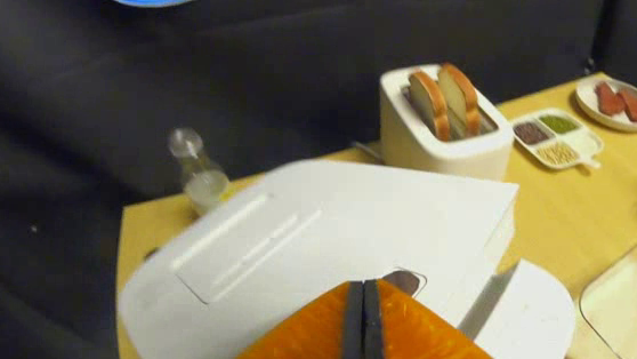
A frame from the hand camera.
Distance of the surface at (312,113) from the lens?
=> 66.9cm
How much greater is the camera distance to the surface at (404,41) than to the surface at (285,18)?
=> 9.8cm
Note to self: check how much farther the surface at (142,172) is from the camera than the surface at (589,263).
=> 24.0cm
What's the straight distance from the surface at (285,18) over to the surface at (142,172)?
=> 40.2cm
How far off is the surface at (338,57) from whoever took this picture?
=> 60.0cm
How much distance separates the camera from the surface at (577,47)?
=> 78.0cm
